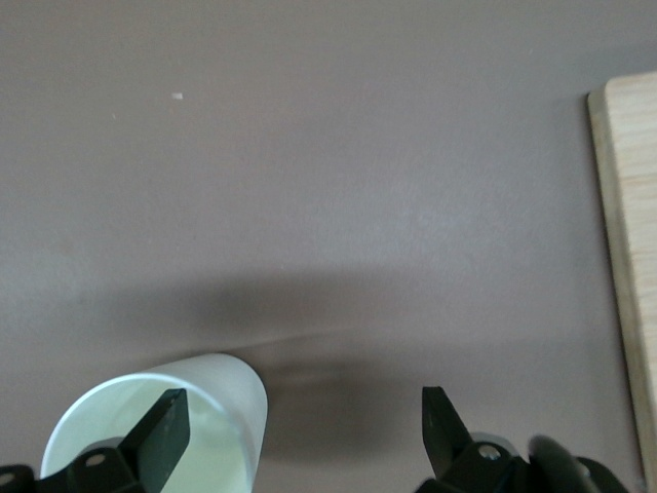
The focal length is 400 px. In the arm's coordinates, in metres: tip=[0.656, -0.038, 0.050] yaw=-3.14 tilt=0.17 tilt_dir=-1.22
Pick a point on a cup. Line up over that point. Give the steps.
Cup: at (218, 435)
Going straight down, the gripper lands at: (316, 360)
Offset right in the picture ≈ -0.054 m
Offset up in the picture ≈ -0.039 m
Picture right, in the arm's axes = (cos(yaw), sin(yaw)) = (cos(-3.14), sin(-3.14)) = (-1.000, -0.002)
Picture up, in the arm's axes = (-sin(yaw), cos(yaw)) = (0.002, -1.000)
Move = offset right · picture right + offset up · picture up = -0.054 · (-1.000, -0.002) + (-0.039) · (0.002, -1.000) = (0.054, 0.039) m
Goal = tip + move = (0.656, -0.038) + (0.054, 0.039) = (0.710, 0.001) m
Length of the move = √(0.054² + 0.039²) = 0.067 m
Lined up already (within 0.02 m)? 0.067 ≥ 0.02, so no
